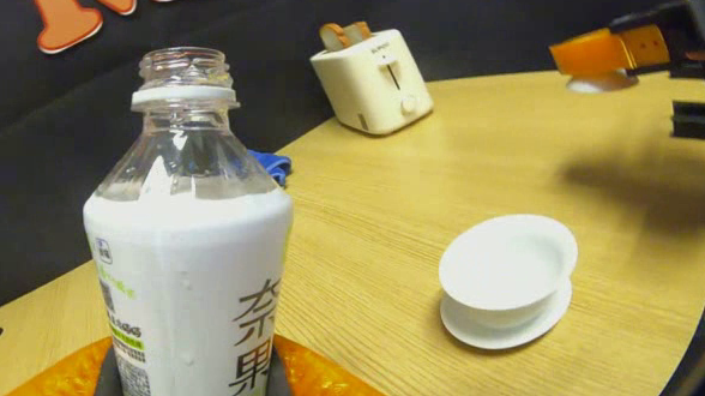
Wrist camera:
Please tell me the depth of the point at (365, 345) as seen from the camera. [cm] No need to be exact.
~27 centimeters
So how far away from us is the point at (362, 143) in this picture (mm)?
~722 millimeters
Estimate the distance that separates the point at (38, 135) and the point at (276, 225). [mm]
~640 millimeters
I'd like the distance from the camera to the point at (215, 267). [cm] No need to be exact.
~8 centimeters
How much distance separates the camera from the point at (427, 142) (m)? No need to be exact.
~0.61 meters
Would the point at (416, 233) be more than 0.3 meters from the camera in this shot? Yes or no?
Yes
